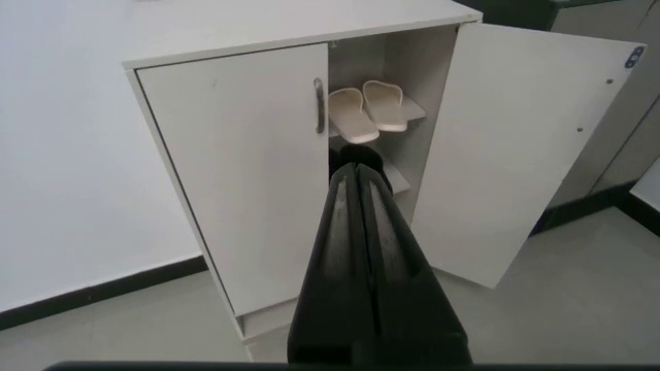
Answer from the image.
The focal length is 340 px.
**Question:** Note to self: check how much farther point (196,156) is from the camera than point (155,79). [cm]
**Answer:** Around 8.2 centimetres

**Question:** Note to self: check how much farther point (288,214) is from the camera than point (325,42). [cm]
**Answer:** Around 17.7 centimetres

**Question:** Note to self: check how much farther point (101,232) is from the camera than point (534,98). [cm]
**Answer:** Around 29.5 centimetres

**Question:** Compute the depth of point (560,253) in camera coordinates. [cm]
**Answer:** Around 110.1 centimetres

